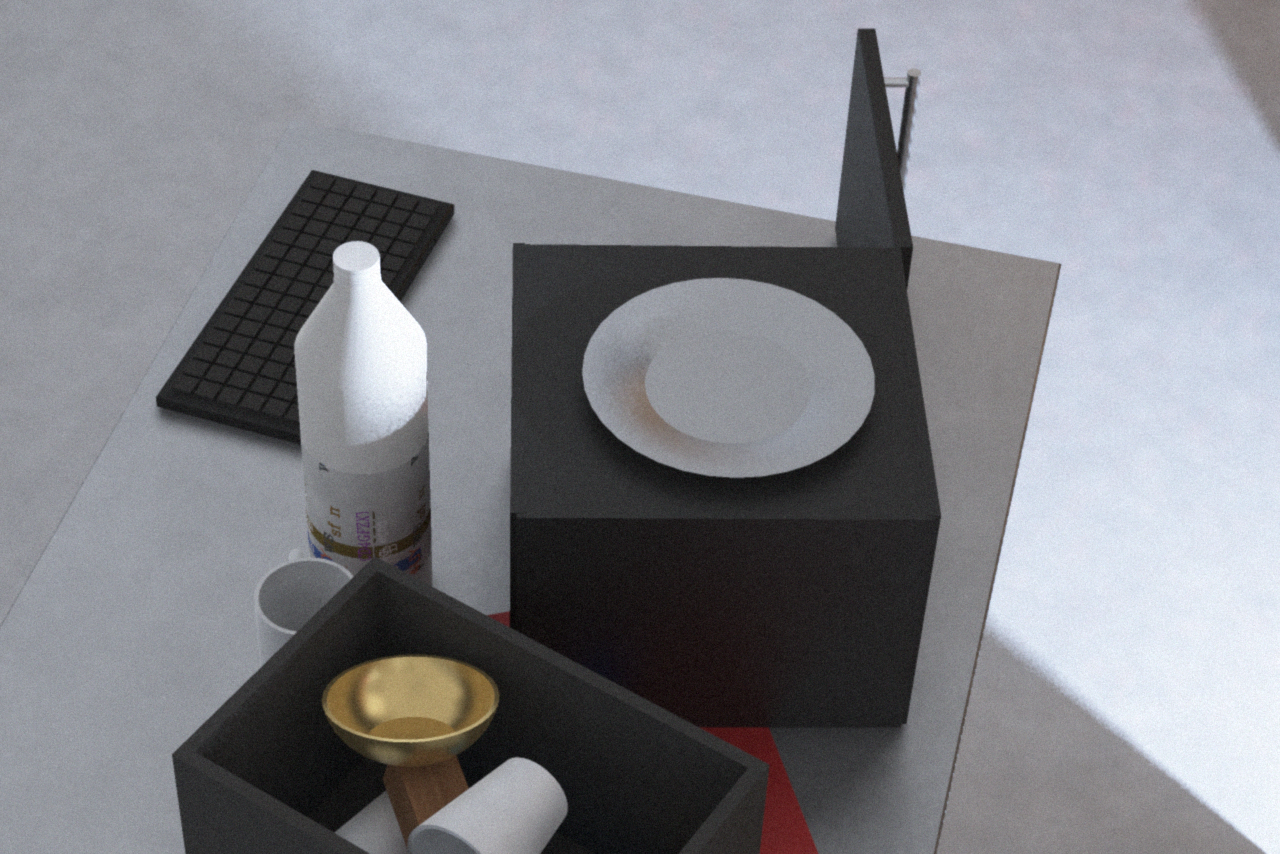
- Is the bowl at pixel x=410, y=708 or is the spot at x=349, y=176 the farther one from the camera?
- The spot at x=349, y=176 is deeper.
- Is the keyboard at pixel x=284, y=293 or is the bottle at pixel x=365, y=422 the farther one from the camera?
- The keyboard is deeper.
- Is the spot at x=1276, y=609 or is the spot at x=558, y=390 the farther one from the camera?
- The spot at x=1276, y=609 is deeper.
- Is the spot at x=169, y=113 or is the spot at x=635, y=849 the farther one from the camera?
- The spot at x=169, y=113 is deeper.
